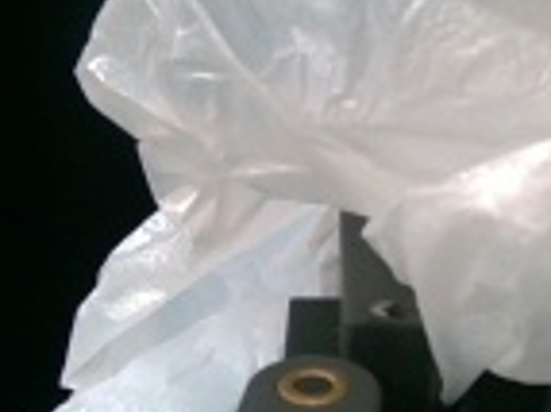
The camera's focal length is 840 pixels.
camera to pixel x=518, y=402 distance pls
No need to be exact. 8 centimetres
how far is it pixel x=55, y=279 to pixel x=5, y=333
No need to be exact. 9 centimetres
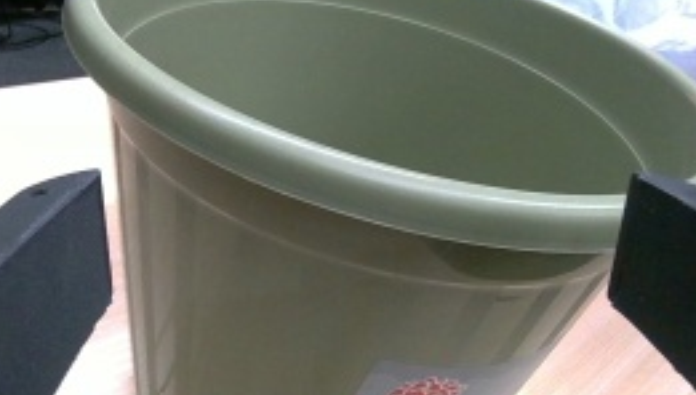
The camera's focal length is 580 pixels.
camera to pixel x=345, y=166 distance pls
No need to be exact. 11 centimetres
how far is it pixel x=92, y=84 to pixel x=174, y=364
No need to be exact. 41 centimetres
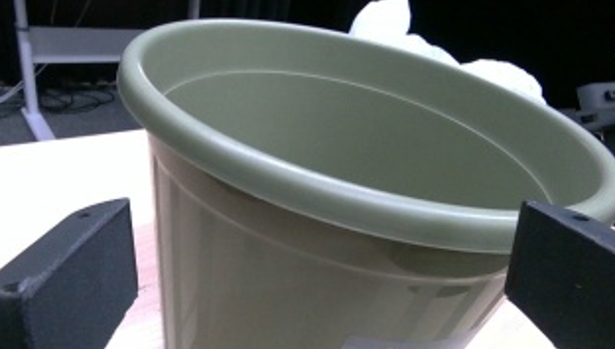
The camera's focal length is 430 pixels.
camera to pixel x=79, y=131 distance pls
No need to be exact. 182 centimetres
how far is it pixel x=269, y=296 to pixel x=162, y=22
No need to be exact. 218 centimetres
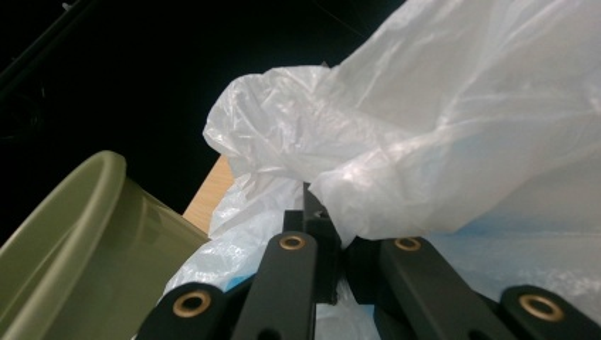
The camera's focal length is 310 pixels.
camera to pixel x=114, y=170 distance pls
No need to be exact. 19 centimetres
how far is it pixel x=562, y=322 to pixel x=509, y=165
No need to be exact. 4 centimetres
